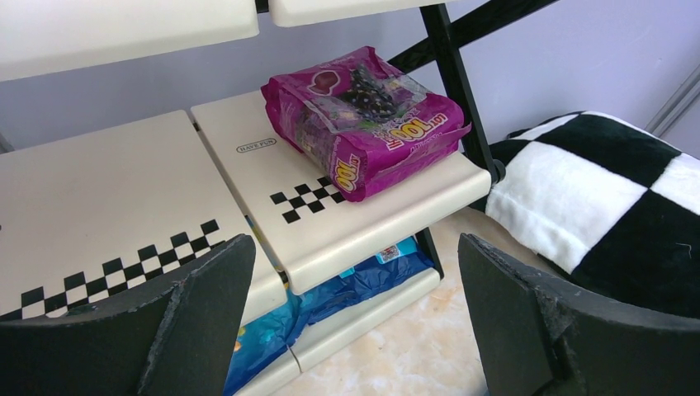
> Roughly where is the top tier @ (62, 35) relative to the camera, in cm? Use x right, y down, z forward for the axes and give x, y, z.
(-7.9, -4.4, 9.5)
